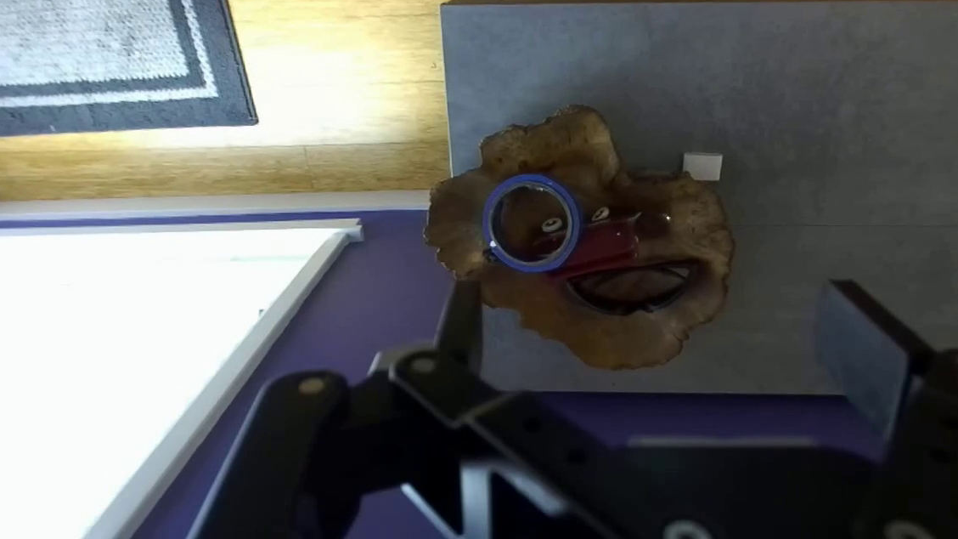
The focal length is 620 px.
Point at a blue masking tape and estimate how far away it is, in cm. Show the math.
Location: (531, 180)
Endpoints: (483, 223), (582, 223)
Size in pixels = 582 − 483 = 99 px
True size ≈ 9.7 cm
Distance from the camera = focal length × true size / size in pixels = 620 × 9.7 / 99 = 60.7 cm
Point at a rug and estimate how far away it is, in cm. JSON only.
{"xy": [111, 48], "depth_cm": 141.7}
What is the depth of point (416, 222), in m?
1.502
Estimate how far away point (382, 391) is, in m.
0.116
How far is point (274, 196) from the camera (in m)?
1.553
